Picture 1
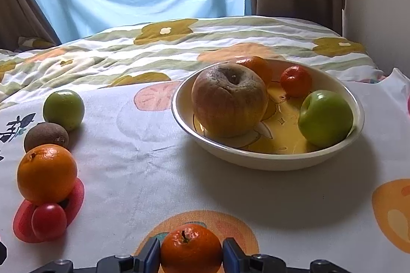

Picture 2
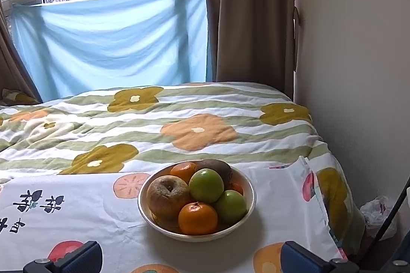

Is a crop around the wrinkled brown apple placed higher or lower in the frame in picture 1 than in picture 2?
higher
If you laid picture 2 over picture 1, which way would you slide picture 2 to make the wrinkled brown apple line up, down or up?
up
